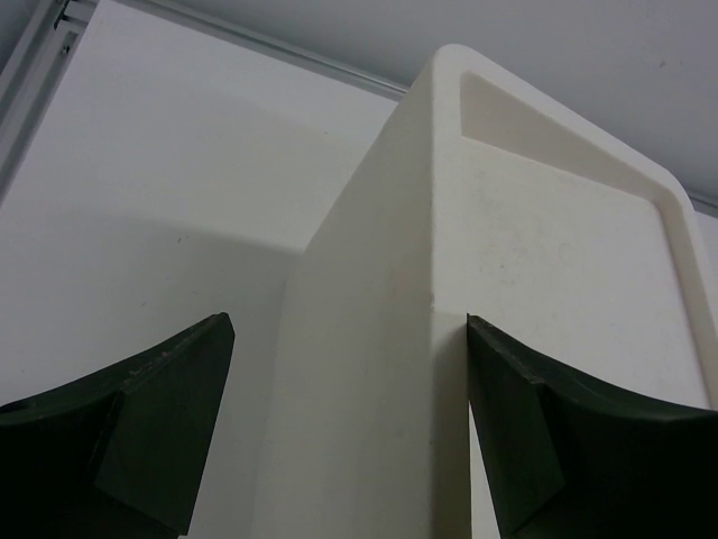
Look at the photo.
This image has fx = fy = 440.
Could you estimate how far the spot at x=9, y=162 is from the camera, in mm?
Depth: 367 mm.
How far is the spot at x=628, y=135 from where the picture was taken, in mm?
Roughly 648 mm from the viewpoint.
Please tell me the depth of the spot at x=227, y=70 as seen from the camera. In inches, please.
Depth: 18.5 in.
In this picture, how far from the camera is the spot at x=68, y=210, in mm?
The spot at x=68, y=210 sits about 362 mm away.
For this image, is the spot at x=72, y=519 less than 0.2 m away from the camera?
yes
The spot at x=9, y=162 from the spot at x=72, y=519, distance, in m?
That's roughly 0.410 m.
